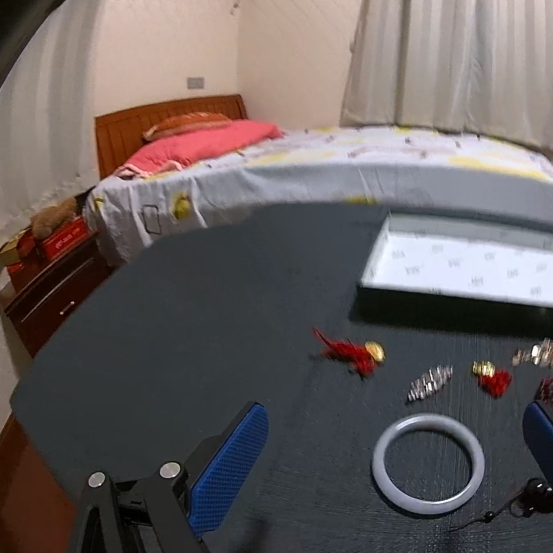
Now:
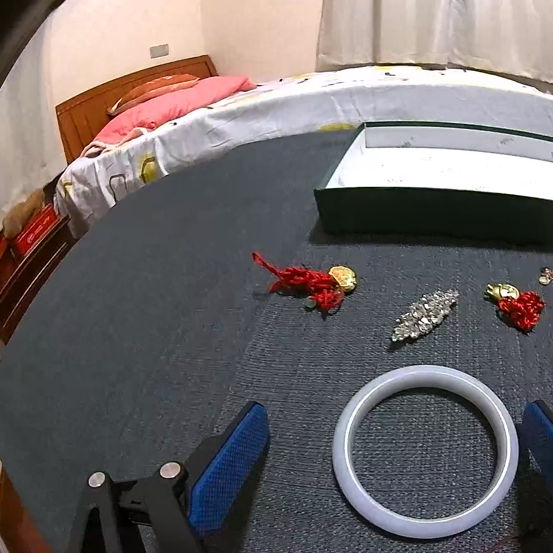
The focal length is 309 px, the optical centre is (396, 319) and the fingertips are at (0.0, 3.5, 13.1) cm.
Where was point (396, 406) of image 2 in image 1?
[409, 439]
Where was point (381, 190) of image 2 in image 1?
[407, 293]
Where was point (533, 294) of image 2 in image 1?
[504, 371]
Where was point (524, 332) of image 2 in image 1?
[495, 397]
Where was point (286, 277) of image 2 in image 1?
[336, 348]
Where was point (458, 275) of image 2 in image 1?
[455, 354]
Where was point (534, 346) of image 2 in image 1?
[501, 406]
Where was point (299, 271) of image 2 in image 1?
[345, 344]
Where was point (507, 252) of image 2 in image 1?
[492, 337]
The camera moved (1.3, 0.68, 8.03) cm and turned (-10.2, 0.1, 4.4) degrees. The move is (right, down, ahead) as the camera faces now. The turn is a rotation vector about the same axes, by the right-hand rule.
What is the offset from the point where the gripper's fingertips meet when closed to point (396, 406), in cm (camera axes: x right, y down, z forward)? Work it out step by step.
Same point in image 1: (409, 439)
Lens distortion: too large to triangulate
Depth ≈ 12.4 cm
Right of the camera = (x − centre x) × depth ÷ focal length = (396 − 396) × 12.4 ÷ 309 = 0.0 cm
Down from the camera = (y − centre y) × depth ÷ focal length = (406 − 319) × 12.4 ÷ 309 = 3.5 cm
Offset = (right, down, depth) − fingertips = (0.0, 3.5, 12.4) − (0.0, 3.5, 13.1) = (0.0, 0.0, -0.7) cm
Between the fingers? yes
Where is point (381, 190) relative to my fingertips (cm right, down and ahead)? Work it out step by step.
Same point in image 1: (407, 293)
Lens distortion: too large to triangulate
Depth ≈ 17.8 cm
Right of the camera ≈ -0.9 cm
Down from the camera ≈ -8.0 cm
Offset = (right, down, depth) − fingertips = (-0.9, -8.0, 17.8) − (0.0, 3.5, 13.1) = (-0.9, -11.5, 4.7) cm
Between the fingers? no
